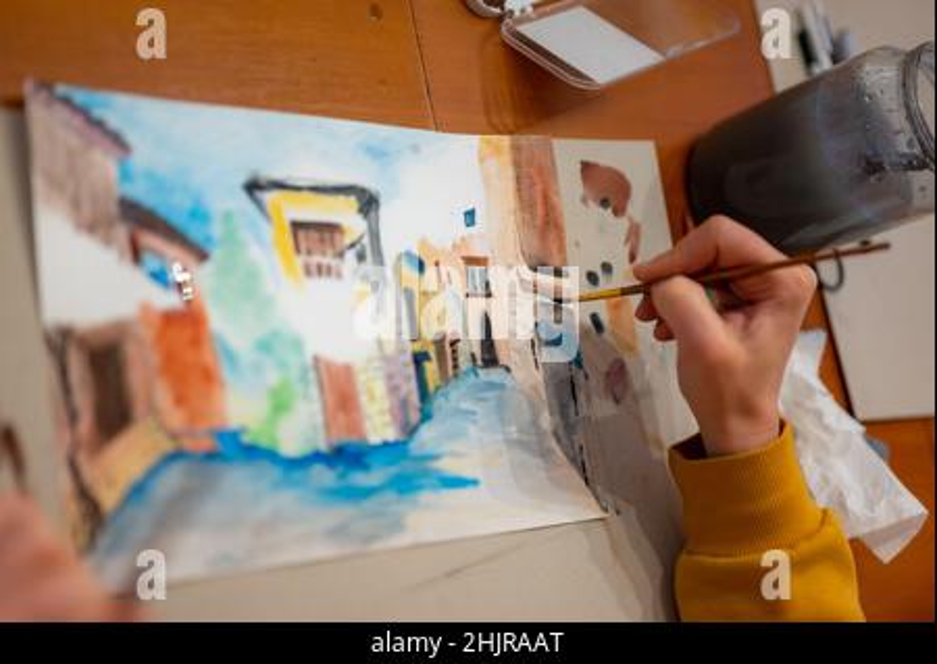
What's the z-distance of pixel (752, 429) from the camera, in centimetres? Looks like 49.7 centimetres.
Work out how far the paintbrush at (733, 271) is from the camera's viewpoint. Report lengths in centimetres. I'd estimate 49.6 centimetres.
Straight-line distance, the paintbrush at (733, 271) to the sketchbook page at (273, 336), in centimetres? 22.5 centimetres or so.
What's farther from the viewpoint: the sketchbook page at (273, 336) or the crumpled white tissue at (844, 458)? Looks like the crumpled white tissue.
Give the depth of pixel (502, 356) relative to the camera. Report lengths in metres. That's 0.478 metres.
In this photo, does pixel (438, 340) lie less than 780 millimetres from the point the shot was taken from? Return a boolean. true
